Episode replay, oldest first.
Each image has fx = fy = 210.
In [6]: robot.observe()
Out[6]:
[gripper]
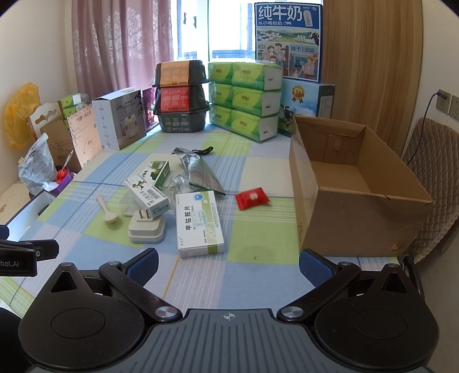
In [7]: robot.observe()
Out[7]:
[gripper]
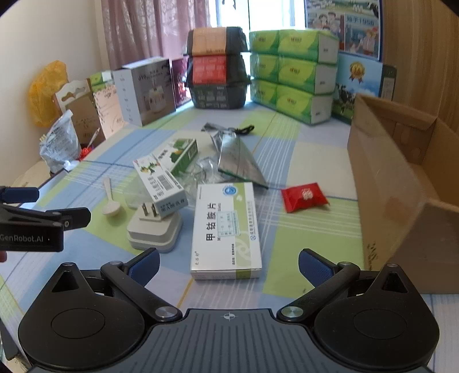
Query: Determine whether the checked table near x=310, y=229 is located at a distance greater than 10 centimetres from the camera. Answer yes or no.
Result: yes
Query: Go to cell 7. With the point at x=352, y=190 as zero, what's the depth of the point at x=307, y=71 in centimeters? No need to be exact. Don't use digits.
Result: eleven centimetres
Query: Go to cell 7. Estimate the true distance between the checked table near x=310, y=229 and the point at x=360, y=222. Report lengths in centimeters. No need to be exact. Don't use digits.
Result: eight centimetres
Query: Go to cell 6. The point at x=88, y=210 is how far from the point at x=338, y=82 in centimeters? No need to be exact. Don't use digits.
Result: ninety-one centimetres
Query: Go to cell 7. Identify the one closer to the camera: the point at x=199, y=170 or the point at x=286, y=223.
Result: the point at x=286, y=223
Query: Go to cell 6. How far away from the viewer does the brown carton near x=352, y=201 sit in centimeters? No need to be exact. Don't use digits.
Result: twenty-five centimetres
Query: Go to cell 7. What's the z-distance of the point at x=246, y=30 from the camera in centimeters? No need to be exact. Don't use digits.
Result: one hundred twenty-seven centimetres
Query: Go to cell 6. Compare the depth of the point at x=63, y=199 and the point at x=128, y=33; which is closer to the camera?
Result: the point at x=63, y=199
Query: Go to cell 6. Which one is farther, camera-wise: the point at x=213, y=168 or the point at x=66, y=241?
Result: the point at x=213, y=168
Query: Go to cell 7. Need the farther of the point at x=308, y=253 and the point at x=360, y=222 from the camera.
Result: the point at x=360, y=222
